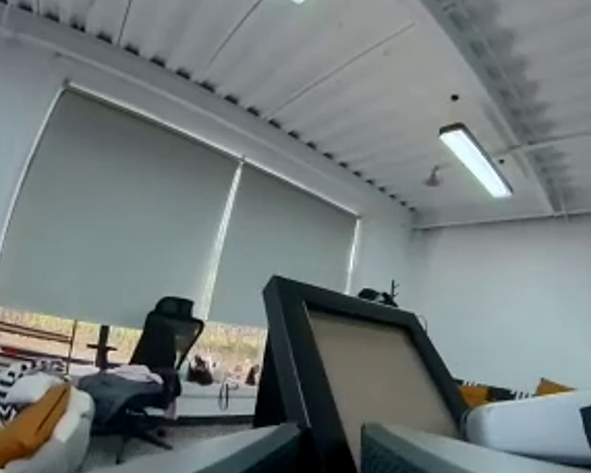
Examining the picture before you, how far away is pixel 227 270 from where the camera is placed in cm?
284.4

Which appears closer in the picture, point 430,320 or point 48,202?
point 48,202

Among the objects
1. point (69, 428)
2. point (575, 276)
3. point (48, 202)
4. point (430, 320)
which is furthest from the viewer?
point (430, 320)

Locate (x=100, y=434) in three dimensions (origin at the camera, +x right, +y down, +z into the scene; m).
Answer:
(-1.362, 1.297, 1.703)

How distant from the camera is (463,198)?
3.42 m

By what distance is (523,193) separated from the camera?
2.91 metres

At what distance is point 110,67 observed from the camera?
2.14m

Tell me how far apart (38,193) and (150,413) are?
72.11 inches

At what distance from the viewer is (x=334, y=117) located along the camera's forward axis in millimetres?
2636

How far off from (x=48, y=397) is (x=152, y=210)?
1638 millimetres

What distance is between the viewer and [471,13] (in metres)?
1.39

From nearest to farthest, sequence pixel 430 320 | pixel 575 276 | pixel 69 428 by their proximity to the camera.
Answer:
1. pixel 69 428
2. pixel 575 276
3. pixel 430 320

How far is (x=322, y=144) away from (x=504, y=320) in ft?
9.20

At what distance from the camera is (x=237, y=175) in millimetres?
3020

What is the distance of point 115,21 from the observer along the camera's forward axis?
1.91m

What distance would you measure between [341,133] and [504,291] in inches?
100.44

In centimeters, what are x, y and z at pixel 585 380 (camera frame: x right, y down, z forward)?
(287.0, 136.0, 212.8)

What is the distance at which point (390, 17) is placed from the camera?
1.59 meters

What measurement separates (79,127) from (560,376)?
4.96 meters

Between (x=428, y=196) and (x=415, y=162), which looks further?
(x=428, y=196)

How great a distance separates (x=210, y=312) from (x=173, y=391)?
3.067 ft

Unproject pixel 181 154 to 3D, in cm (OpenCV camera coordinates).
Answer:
(-101.2, -73.7, 272.0)

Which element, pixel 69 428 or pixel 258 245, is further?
pixel 258 245
